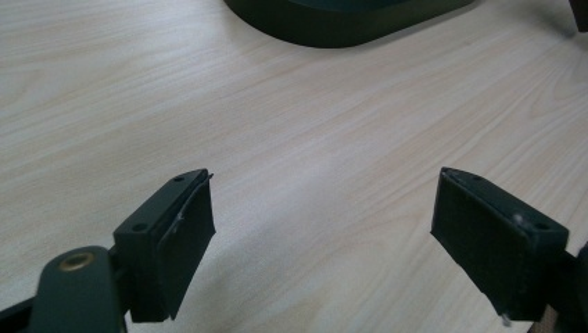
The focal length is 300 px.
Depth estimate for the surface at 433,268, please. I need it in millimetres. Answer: 151 mm
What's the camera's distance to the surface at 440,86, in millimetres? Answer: 223 mm
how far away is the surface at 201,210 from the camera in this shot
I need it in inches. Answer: 3.5 in
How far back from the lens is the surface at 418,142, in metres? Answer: 0.191 m
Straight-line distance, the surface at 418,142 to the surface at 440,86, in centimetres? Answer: 6.2 cm
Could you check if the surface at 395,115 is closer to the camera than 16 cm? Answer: nope
